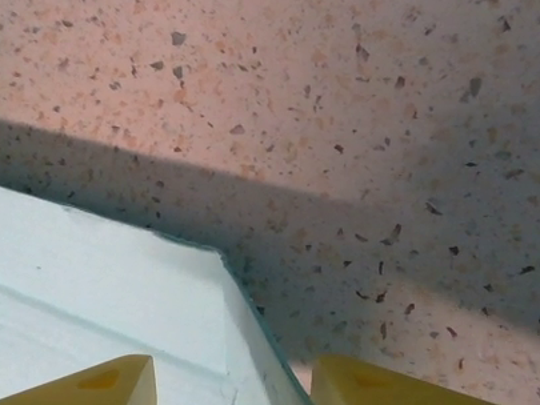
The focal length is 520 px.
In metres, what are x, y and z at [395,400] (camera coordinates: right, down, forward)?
(0.017, 0.027, 0.075)

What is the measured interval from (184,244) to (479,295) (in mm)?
68

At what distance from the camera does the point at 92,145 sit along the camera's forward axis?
0.144 metres

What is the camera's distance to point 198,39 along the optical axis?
0.131 meters

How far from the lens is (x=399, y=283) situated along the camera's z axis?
0.389 feet

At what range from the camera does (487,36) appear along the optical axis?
11.0 centimetres

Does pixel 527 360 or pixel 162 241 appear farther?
pixel 162 241

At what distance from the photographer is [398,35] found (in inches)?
4.54

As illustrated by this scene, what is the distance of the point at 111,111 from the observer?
142 mm

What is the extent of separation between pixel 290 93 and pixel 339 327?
5.6 centimetres

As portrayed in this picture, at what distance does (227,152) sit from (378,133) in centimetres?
3.7

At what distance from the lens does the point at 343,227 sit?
0.122m

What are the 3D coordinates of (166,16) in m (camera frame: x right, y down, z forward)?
(-0.027, -0.049, 0.134)

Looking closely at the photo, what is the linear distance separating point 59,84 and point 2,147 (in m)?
0.030

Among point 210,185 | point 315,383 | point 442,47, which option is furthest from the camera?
point 210,185

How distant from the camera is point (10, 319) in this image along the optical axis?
0.512 ft

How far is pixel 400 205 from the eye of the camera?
0.385 feet

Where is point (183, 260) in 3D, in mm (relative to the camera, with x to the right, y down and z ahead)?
(-22, 15, 132)

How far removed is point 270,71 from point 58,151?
0.069 metres

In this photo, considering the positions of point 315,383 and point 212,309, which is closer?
point 315,383

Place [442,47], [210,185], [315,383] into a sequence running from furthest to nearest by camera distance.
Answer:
[210,185] → [442,47] → [315,383]

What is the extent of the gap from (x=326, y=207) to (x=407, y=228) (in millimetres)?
19

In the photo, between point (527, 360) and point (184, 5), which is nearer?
point (527, 360)
